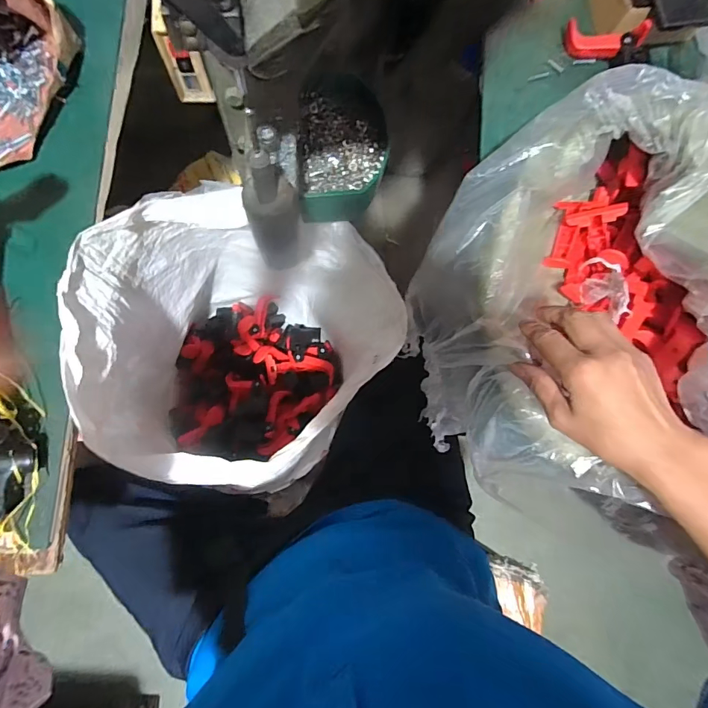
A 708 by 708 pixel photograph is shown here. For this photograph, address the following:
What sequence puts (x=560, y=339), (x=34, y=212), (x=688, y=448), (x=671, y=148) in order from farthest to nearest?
(x=34, y=212) > (x=671, y=148) > (x=560, y=339) > (x=688, y=448)

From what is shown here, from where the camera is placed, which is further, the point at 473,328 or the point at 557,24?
the point at 557,24

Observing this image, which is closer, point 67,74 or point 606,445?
point 606,445

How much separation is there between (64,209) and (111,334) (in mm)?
150

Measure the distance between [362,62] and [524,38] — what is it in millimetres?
196

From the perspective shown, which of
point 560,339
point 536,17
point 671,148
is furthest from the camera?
point 536,17

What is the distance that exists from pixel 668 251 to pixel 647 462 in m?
0.20

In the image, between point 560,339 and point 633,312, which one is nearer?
point 560,339

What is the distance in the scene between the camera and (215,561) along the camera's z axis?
461 mm

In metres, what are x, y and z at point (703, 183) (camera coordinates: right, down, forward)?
(0.295, -0.144, 0.381)

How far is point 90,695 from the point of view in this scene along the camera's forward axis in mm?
819

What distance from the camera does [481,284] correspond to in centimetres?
41.5

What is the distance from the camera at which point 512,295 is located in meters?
0.45

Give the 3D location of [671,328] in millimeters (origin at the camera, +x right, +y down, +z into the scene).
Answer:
(311, -24, 437)

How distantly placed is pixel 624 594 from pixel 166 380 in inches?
46.35

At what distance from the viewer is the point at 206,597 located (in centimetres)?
44.7

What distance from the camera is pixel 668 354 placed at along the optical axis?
0.44 meters

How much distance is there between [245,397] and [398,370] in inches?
12.18

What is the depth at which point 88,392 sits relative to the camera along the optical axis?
397 mm

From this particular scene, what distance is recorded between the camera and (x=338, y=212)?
44.8cm

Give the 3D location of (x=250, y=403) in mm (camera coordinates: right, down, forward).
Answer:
(-183, 87, 722)

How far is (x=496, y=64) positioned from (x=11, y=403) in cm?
64.5

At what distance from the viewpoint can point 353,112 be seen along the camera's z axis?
1.405 ft
